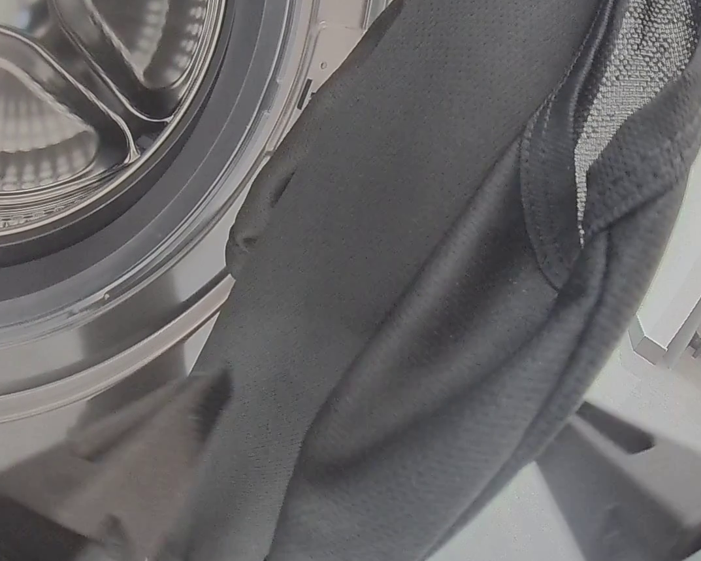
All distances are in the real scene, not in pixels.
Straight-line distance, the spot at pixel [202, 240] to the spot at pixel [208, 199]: 3 centimeters.
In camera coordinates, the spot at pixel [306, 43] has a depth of 16 centimeters.
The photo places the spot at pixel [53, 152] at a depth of 31 centimeters.
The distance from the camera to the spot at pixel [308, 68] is 17 centimeters.
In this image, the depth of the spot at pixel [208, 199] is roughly 18 centimeters.
